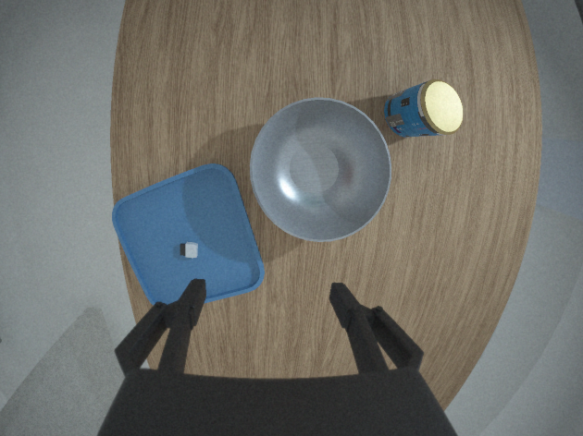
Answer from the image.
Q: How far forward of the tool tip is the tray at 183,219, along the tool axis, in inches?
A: 8.5
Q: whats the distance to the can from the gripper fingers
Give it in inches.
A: 10.8
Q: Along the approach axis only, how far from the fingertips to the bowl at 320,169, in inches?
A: 8.4
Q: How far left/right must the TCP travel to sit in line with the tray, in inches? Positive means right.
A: -4.9
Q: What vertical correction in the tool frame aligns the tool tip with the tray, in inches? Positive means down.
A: -0.1
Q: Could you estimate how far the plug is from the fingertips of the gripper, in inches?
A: 9.4
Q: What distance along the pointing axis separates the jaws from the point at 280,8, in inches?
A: 8.5
